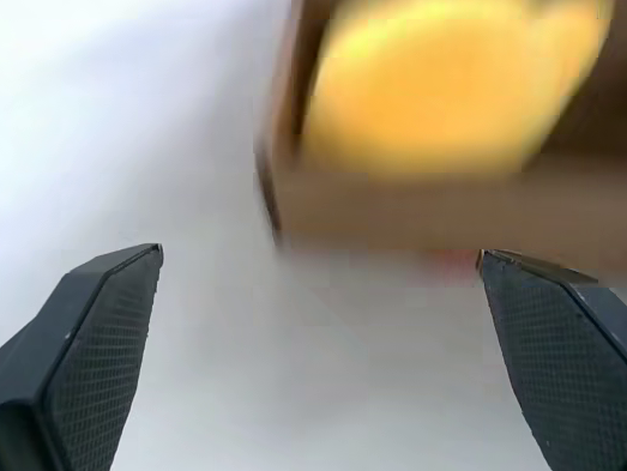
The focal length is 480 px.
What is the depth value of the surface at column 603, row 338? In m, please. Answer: approximately 0.066m
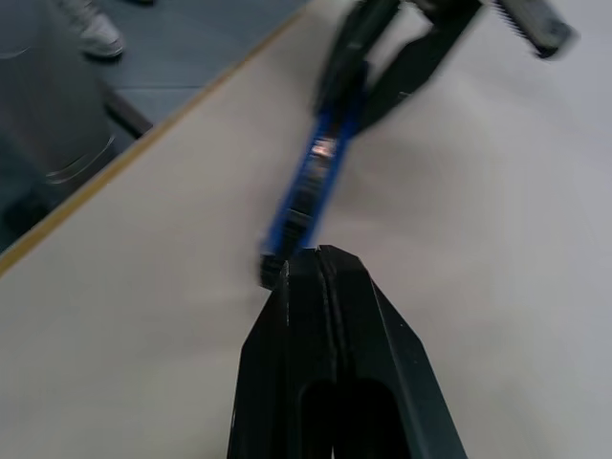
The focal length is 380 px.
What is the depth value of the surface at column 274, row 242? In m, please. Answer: approximately 0.131m
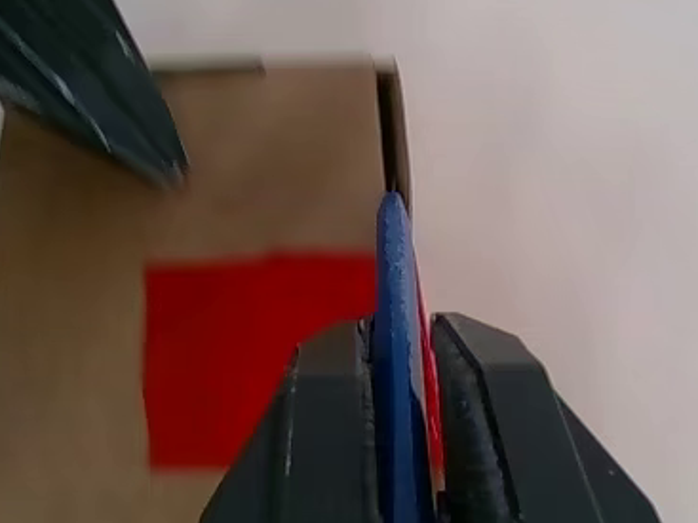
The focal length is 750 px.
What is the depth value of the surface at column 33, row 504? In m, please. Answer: approximately 0.136m
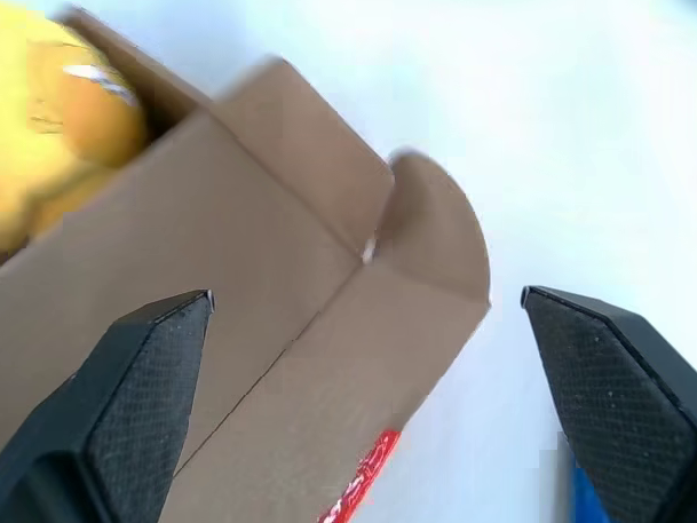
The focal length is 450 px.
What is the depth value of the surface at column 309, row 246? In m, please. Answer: approximately 0.186m
